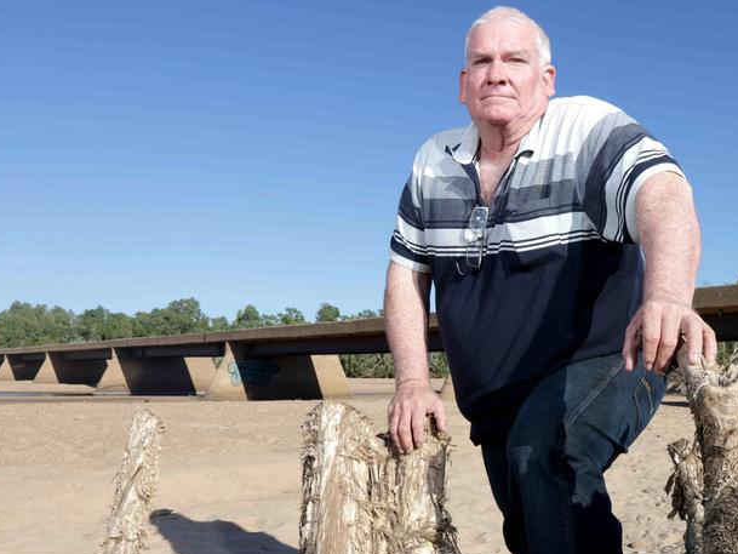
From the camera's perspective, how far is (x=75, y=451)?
454 inches

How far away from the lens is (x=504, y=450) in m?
3.07

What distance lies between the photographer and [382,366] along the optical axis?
54.6 m

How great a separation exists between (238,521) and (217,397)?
71.9 ft

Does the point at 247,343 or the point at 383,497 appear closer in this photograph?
the point at 383,497

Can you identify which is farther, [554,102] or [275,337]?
[275,337]

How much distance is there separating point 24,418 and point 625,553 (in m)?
13.0

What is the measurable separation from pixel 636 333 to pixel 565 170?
833 mm

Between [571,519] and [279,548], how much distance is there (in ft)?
12.5

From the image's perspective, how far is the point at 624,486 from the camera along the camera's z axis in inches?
331

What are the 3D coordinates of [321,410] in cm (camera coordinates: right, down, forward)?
(-19, 54, 332)

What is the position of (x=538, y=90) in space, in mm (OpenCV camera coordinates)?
(635, -699, 3057)

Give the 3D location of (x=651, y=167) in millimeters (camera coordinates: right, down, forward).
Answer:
(874, -338, 2533)

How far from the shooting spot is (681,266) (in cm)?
231

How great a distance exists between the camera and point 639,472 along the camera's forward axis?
9.31m

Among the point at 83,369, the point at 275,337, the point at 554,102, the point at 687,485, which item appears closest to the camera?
the point at 554,102

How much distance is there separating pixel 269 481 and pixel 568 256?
687cm

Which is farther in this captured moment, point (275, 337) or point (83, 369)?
point (83, 369)

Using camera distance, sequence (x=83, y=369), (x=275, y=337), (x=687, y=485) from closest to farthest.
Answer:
(x=687, y=485), (x=275, y=337), (x=83, y=369)

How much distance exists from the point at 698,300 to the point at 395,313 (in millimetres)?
14323

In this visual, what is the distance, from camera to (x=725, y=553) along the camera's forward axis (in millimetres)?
2089

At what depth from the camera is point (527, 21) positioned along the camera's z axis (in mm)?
3047

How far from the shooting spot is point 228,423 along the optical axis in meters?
15.4
